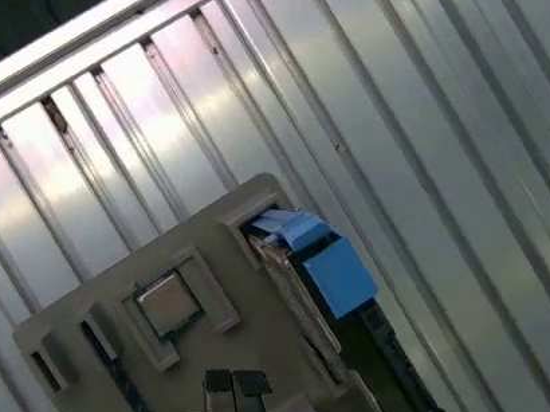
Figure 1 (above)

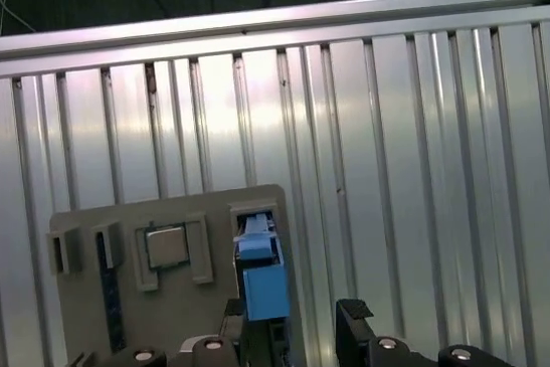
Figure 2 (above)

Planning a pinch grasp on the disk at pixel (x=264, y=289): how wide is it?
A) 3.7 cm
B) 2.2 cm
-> B
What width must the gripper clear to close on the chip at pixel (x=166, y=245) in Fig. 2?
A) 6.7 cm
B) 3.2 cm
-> B
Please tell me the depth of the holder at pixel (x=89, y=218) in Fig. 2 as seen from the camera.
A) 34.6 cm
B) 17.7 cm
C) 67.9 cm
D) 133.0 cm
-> A
